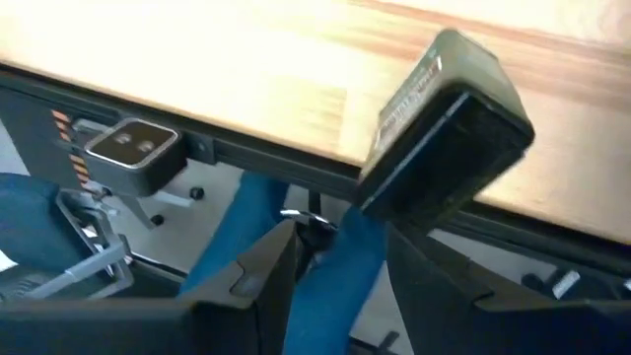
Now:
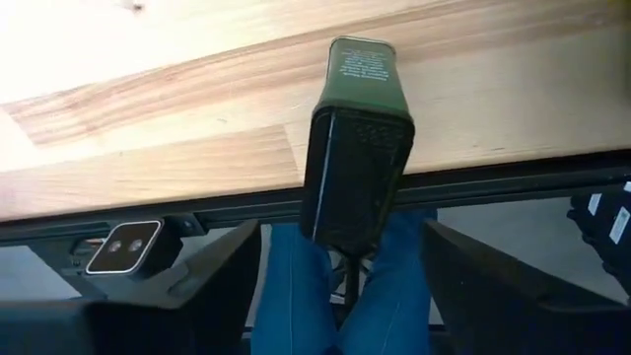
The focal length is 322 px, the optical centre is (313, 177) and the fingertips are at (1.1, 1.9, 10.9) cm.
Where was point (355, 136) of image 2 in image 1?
[473, 124]
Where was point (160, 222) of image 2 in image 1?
[176, 134]
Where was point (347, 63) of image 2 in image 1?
[471, 55]
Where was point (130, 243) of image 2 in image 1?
[140, 141]
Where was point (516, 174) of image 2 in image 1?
[537, 231]
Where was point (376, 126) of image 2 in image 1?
[501, 124]
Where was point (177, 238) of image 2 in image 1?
[184, 156]
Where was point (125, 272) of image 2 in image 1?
[127, 167]
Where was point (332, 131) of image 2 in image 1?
[455, 111]
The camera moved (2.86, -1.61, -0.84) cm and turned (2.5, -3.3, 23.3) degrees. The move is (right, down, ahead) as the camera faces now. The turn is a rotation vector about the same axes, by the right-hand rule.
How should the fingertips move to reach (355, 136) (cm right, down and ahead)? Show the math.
In image 1: (473, 124)
Lens distortion: small
With the camera's turn undone = (473, 124) rotated by (-2.5, 3.3, -23.3) degrees = (462, 73)
Disparity in x = 462 - 355 = 107 px
Pixels from centre = 462 - 313 = 149 px
Depth = (focal length · move right - pixels from centre · move ahead) / disparity = (322 · 2.86 - 149 · (-0.84)) / 107 = (920.92 - (-125.16)) / 107 = 1046.08 / 107 = 9.8 cm
Right of the camera = (x - centre x) · depth / focal length = (355 - 313) · 9.8 / 322 = 1.3 cm
Down from the camera = (y - centre y) · depth / focal length = (136 - 177) · 9.8 / 322 = -1.2 cm
Offset = (right, down, depth) - fingertips = (1.3, -1.2, 9.8) - (1.1, 1.9, 10.9) = (0.2, -3.1, -1.1) cm
Is that point where the fingertips would close? no
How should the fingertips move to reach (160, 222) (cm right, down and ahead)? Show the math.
In image 1: (176, 134)
Lens distortion: small
With the camera's turn undone = (176, 134) rotated by (-2.5, 3.3, -23.3) degrees = (194, 201)
Disparity in x = 194 - 160 = 34 px
Pixels from centre = 194 - 313 = -119 px
Depth = (focal length · move right - pixels from centre · move ahead) / disparity = (322 · 2.86 - (-119) · (-0.84)) / 34 = (920.92 - 99.96) / 34 = 820.96 / 34 = 24.1 cm
Right of the camera ≈ -11.6 cm
Down from the camera ≈ 3.4 cm
Offset = (right, down, depth) - fingertips = (-11.6, 3.4, 24.1) - (1.1, 1.9, 10.9) = (-12.7, 1.5, 13.2) cm
Is that point where the fingertips would close? no
